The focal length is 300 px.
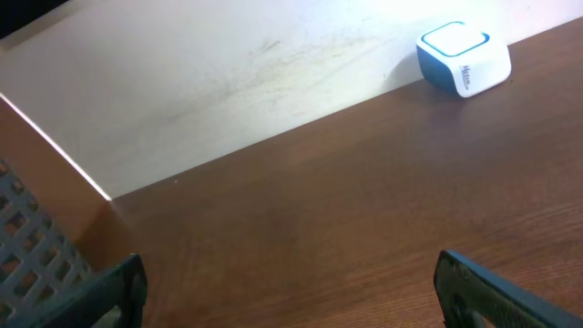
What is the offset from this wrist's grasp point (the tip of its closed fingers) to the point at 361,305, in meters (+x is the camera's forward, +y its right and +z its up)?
(0.158, 0.059, -0.087)

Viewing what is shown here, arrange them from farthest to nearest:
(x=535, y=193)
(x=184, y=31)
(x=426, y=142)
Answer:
1. (x=184, y=31)
2. (x=426, y=142)
3. (x=535, y=193)

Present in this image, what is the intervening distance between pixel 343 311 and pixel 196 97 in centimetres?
49.2

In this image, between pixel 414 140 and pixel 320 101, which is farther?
pixel 320 101

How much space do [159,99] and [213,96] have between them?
111mm

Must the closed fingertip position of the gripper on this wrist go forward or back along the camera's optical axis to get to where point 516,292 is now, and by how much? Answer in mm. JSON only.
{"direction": "back", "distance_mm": 28}

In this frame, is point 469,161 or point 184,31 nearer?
point 469,161

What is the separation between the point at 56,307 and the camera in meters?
0.064

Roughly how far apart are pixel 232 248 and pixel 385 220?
197 millimetres

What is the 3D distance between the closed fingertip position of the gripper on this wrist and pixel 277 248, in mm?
268

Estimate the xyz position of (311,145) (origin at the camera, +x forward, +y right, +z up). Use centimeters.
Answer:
(53.7, 3.3, 3.5)

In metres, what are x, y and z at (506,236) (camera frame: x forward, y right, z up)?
(0.251, 0.183, -0.061)

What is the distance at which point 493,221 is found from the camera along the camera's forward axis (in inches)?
10.50

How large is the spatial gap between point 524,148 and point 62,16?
0.737 m

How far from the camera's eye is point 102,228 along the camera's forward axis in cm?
61.2

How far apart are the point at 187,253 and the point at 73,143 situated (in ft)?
1.460

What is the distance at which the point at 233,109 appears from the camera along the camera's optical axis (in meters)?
0.609

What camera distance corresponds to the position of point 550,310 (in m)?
0.061

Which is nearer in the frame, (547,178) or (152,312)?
(547,178)

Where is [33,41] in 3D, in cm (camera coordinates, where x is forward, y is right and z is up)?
(54.1, -48.0, 22.8)

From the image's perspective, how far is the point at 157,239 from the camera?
1.593 ft

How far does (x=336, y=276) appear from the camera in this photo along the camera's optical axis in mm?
287

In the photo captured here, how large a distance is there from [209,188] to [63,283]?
265 mm

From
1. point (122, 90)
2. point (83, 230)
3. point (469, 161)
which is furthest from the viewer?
point (83, 230)

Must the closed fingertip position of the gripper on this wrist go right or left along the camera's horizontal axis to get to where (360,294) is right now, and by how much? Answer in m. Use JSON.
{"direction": "right", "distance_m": 0.061}

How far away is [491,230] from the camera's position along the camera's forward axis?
0.261m

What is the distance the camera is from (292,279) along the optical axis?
1.005 ft
